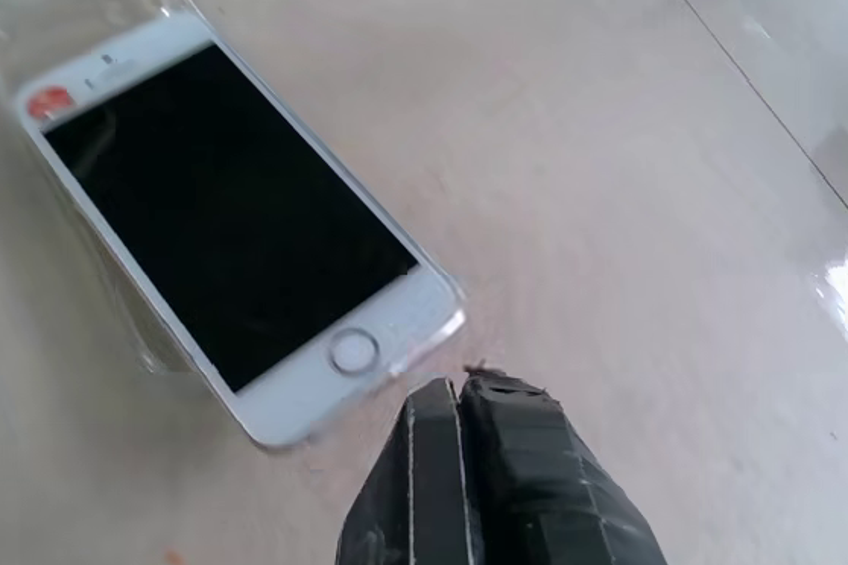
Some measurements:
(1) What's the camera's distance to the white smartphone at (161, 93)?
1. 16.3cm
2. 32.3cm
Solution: 1
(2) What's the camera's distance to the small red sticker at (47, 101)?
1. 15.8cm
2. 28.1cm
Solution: 1
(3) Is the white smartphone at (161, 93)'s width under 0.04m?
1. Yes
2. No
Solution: 2
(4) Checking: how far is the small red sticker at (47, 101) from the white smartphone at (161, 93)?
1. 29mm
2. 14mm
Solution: 1
